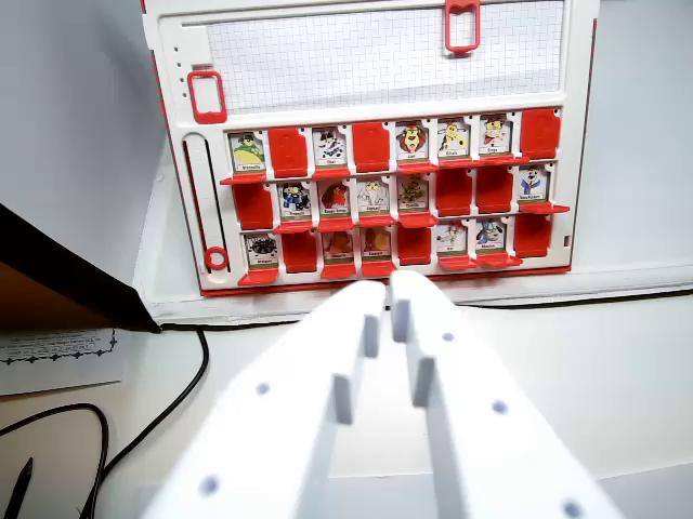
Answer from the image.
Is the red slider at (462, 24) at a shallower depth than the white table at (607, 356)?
yes
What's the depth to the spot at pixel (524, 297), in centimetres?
32.5 cm
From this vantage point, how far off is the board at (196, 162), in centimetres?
28.8 cm
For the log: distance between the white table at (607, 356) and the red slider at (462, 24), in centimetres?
28.1 cm
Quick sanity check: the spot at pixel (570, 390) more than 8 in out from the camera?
yes
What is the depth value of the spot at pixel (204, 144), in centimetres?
28.4 cm
